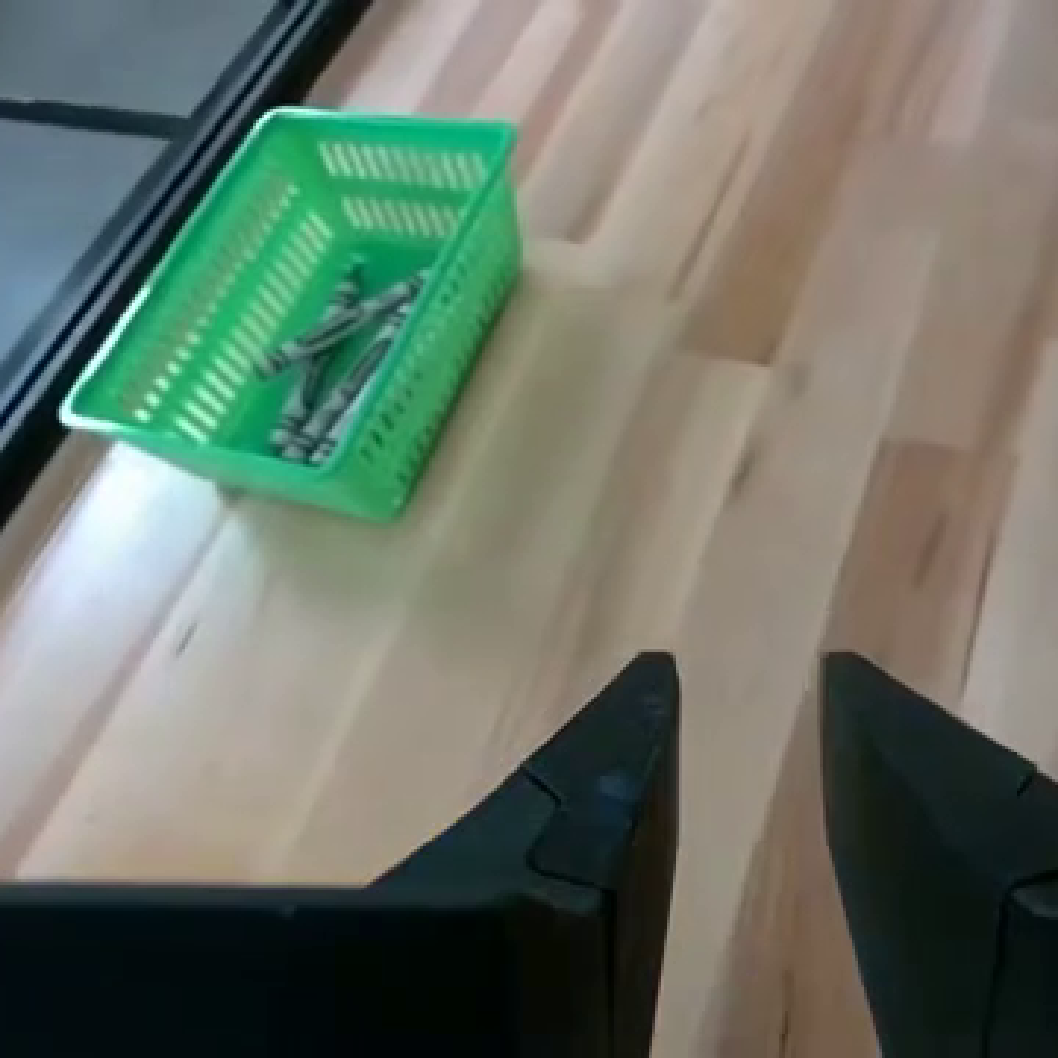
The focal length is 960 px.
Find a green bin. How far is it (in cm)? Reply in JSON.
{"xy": [348, 186], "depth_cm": 38.4}
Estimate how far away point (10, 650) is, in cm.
34.3
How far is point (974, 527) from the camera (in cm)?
29.4
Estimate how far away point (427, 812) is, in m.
0.28
